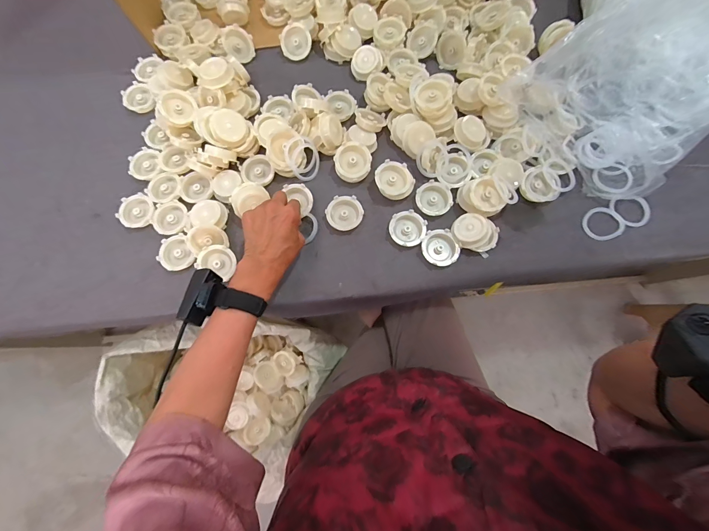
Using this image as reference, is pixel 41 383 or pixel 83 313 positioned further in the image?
pixel 41 383

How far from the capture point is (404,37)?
564 millimetres

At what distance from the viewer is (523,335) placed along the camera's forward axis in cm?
120.8

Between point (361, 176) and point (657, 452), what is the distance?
1.505 ft

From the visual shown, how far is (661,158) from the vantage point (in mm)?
487

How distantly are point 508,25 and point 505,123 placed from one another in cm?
23.1

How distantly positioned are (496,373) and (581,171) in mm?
851

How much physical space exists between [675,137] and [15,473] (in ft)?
6.797

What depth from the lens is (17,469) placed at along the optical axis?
1.068 meters

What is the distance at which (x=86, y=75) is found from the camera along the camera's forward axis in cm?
57.8

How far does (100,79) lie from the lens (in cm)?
57.3

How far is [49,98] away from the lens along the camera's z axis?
56.8 cm

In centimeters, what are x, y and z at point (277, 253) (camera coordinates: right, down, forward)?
(-10.2, -1.6, 39.9)

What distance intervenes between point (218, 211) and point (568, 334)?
4.142ft

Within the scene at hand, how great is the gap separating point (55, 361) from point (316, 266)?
54.22 inches

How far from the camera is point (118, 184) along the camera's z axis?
528mm

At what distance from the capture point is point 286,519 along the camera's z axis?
227 mm

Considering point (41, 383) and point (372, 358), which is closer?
point (372, 358)

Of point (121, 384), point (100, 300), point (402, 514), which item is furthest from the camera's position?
point (121, 384)

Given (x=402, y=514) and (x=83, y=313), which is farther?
(x=83, y=313)

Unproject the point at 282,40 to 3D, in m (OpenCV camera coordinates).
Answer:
(-0.136, -0.426, 0.565)

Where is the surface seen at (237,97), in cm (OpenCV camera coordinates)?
(-20.9, -29.9, 53.2)

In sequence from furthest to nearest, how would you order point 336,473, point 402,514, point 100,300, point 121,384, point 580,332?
point 580,332 → point 121,384 → point 100,300 → point 336,473 → point 402,514
